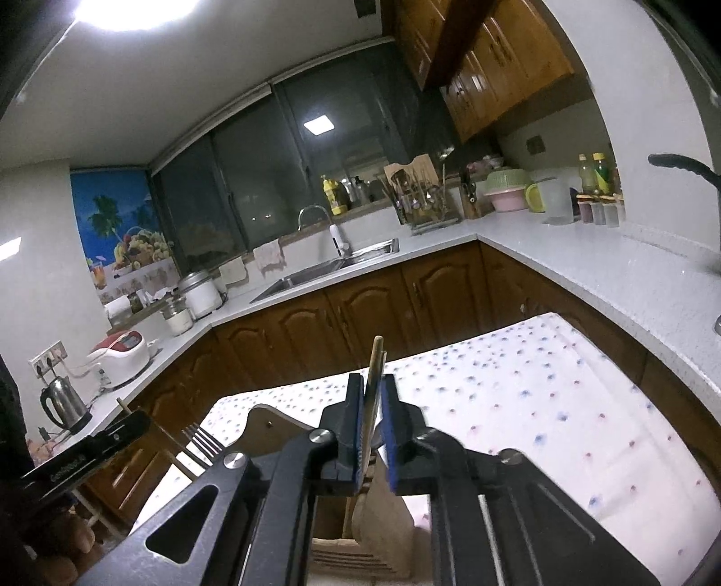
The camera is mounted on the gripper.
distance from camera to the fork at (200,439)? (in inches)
about 8.0 inches
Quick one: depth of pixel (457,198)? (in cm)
about 147.7 centimetres
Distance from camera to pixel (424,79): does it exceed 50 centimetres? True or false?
true
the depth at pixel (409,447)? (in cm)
about 7.2 centimetres
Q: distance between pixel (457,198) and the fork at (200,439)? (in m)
about 1.643 metres
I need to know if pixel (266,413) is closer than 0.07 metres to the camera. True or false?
false
